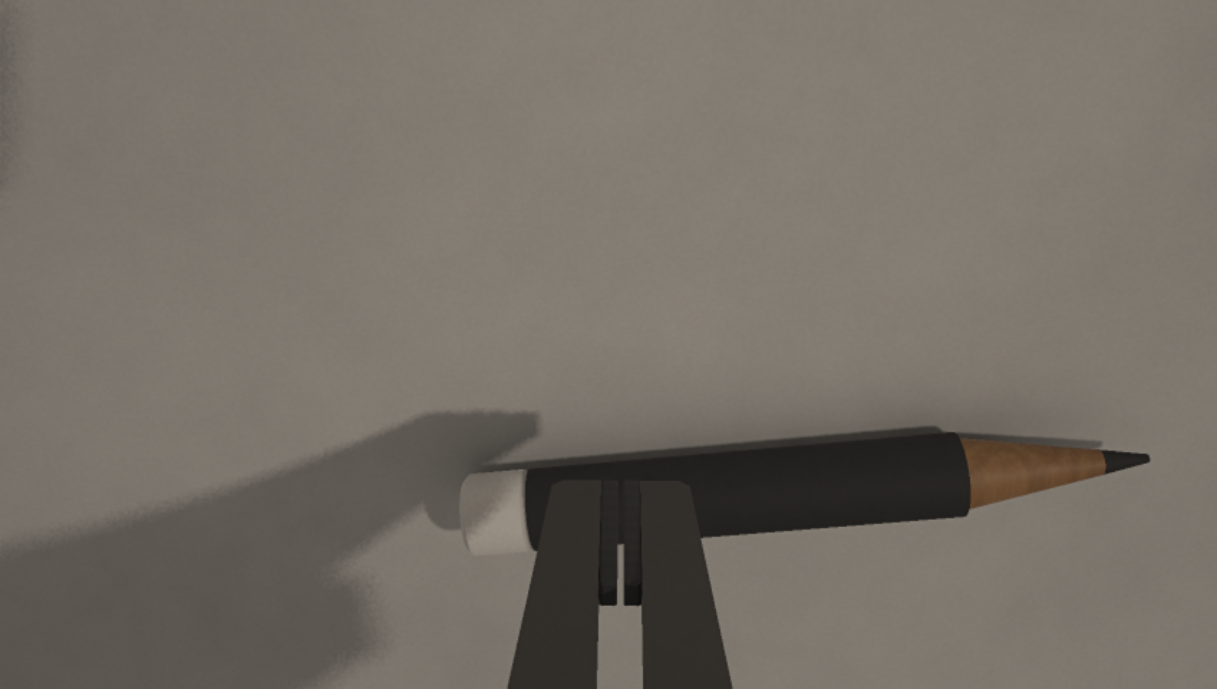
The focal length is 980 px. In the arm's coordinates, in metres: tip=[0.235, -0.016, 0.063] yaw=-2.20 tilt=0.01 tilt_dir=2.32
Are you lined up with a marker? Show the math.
Marker: at (795, 485)
Going straight down, the gripper lands at: (621, 353)
Error right in the image ≈ 0.029 m
Error up in the image ≈ -0.018 m
Image right, in the arm's axes = (cos(yaw), sin(yaw)) = (cos(-2.20), sin(-2.20)) = (-0.589, -0.808)
Image up, in the arm's axes = (-sin(yaw), cos(yaw)) = (0.808, -0.589)
Move = error right × image right + error up × image up = 0.029 × (-0.589, -0.808) + (-0.018) × (0.808, -0.589) = (-0.032, -0.013) m
Target = tip + move = (0.235, -0.016) + (-0.032, -0.013) = (0.203, -0.029) m
Distance to move = √((-0.032)² + (-0.013)²) = 0.035 m
Lined up (within 0.02 m)? 0.035 ≥ 0.02, so no
